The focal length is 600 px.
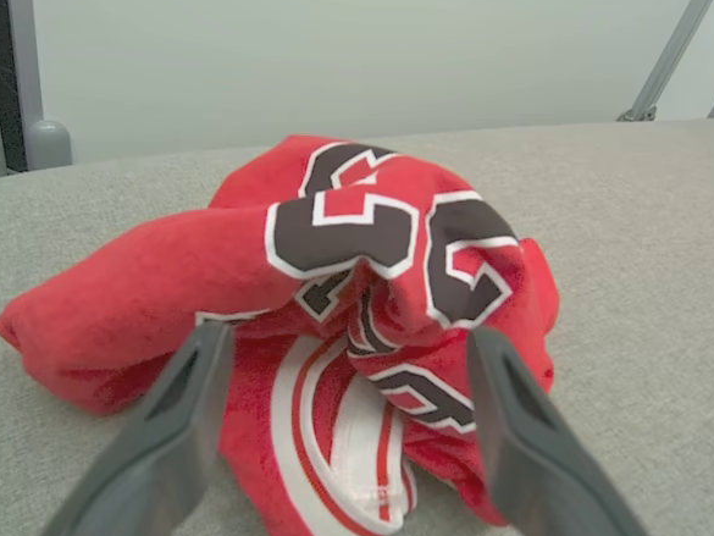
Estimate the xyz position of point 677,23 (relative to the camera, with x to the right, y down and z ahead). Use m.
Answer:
(0.576, -0.439, 1.088)

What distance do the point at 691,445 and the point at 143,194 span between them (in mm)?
305

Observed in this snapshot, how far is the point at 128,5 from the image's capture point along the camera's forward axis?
1.890 feet

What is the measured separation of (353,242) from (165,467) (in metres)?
0.079

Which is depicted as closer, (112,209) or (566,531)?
(566,531)

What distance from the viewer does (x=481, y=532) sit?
0.666 feet

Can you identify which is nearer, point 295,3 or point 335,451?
point 335,451

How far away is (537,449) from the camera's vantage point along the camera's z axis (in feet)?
0.249

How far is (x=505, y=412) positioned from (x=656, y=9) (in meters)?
1.152

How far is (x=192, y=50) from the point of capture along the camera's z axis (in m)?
0.637

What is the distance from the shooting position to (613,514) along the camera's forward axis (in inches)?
2.67

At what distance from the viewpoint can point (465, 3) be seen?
2.606ft

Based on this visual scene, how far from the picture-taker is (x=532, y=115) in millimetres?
1029

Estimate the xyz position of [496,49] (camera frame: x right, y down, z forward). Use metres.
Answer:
(0.200, -0.314, 0.880)

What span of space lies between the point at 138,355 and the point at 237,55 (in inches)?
21.95

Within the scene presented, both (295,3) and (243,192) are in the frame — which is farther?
(295,3)

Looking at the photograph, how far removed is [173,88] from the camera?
0.653m

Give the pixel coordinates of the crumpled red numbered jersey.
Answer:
[359, 268]
